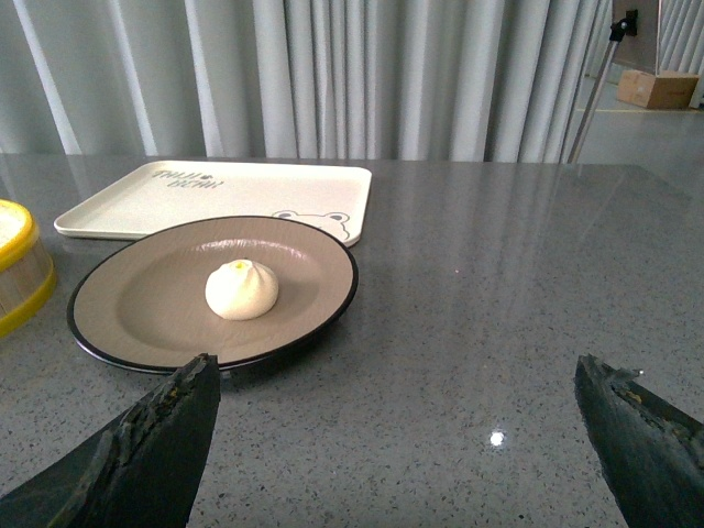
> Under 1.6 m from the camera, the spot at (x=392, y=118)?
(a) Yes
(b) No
a
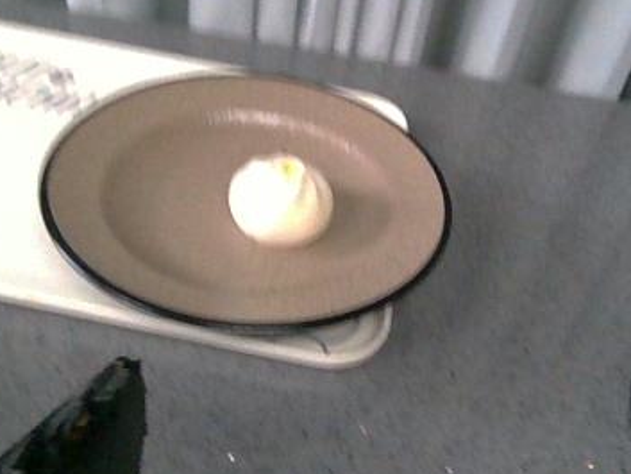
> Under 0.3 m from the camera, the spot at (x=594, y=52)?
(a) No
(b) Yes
a
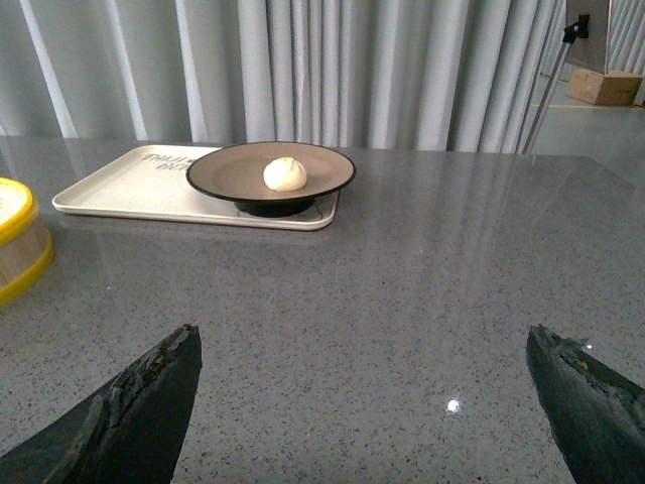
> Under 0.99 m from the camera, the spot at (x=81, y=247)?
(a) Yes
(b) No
a
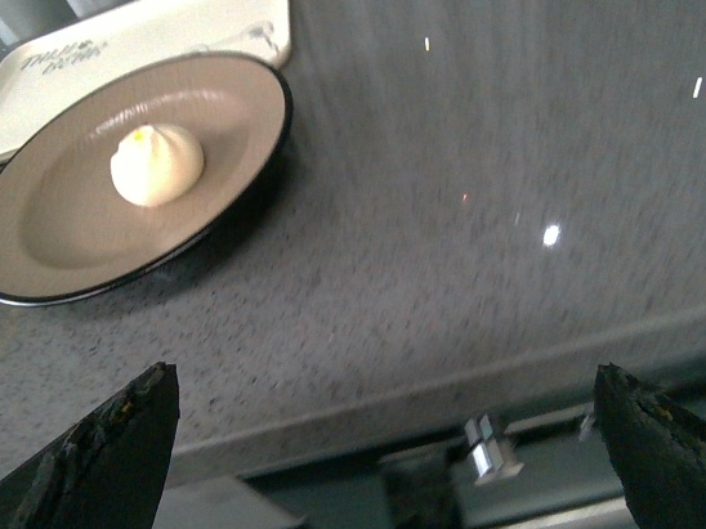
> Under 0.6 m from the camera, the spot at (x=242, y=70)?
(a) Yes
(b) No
a
